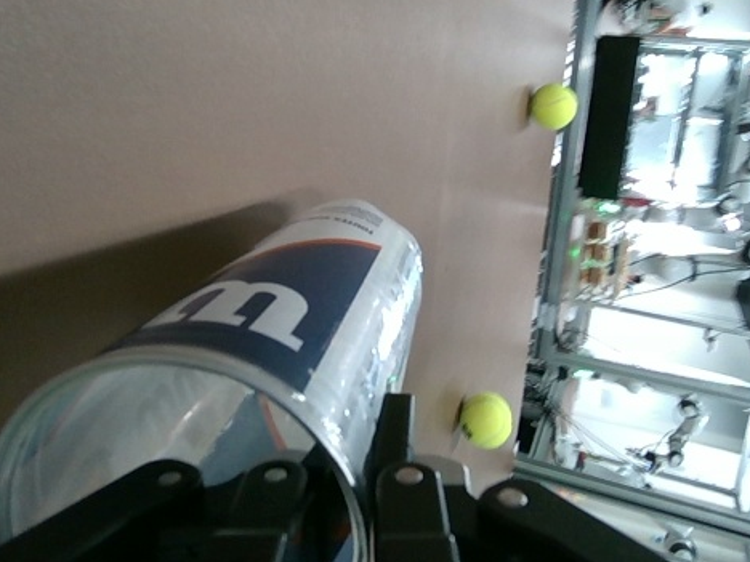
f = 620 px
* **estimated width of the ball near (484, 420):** 6.5 cm
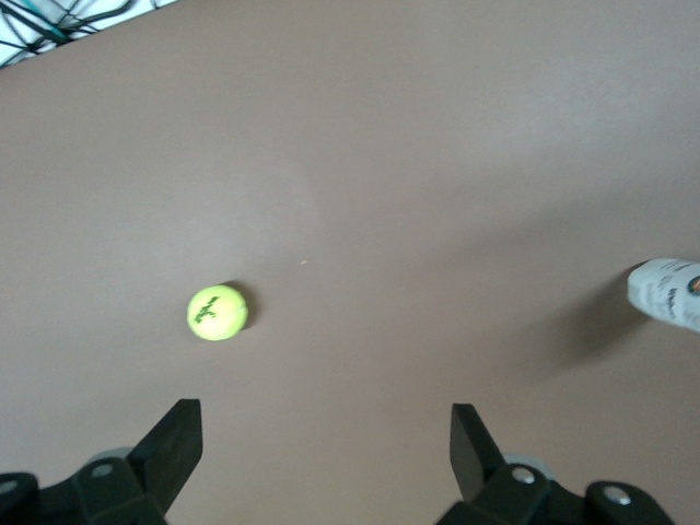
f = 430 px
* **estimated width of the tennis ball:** 6.8 cm
